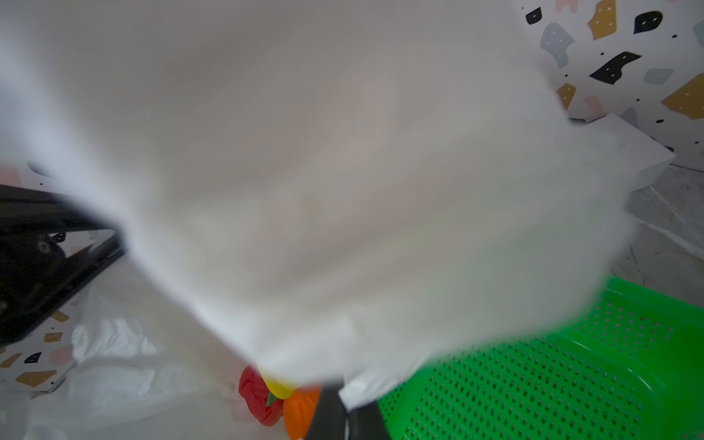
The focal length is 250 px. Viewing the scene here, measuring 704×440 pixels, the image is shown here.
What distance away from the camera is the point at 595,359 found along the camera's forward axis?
26.0 centimetres

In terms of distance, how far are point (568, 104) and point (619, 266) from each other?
24.0cm

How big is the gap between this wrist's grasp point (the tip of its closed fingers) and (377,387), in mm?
39

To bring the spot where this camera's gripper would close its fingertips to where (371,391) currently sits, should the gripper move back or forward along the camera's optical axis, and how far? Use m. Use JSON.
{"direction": "back", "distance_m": 0.024}

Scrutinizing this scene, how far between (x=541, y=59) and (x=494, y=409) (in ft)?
1.48

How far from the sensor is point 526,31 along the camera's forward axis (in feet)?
1.17

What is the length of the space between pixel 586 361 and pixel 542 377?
1.89 inches

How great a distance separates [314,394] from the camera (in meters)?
0.23

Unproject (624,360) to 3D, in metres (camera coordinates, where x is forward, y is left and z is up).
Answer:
(0.251, -0.285, -0.136)

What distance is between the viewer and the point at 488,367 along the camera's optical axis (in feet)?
0.95

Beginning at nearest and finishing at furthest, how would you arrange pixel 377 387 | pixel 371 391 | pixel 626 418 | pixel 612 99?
pixel 371 391, pixel 377 387, pixel 626 418, pixel 612 99

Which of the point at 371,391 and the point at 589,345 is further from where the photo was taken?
the point at 589,345

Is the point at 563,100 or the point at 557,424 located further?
the point at 563,100

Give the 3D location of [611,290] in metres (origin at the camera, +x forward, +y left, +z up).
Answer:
(0.273, -0.295, -0.076)

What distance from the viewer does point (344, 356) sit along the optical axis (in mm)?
95

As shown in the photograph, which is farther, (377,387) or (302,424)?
(302,424)

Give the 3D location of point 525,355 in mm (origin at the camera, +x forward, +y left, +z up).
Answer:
(282, -207, -148)

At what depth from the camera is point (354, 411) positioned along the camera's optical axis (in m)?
0.06

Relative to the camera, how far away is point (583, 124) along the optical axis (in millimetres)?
390

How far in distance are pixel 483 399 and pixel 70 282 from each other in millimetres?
370

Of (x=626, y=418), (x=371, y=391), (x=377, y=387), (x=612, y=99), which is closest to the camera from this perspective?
(x=371, y=391)

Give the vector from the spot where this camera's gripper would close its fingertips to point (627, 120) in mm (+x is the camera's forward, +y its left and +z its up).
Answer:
(253, -401, 181)

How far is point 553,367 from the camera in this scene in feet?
0.88

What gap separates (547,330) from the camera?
0.28m

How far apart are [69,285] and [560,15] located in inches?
21.43

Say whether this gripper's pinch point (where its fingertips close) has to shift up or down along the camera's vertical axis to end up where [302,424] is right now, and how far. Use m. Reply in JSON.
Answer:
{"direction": "down", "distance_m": 0.144}

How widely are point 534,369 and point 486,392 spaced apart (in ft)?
0.19
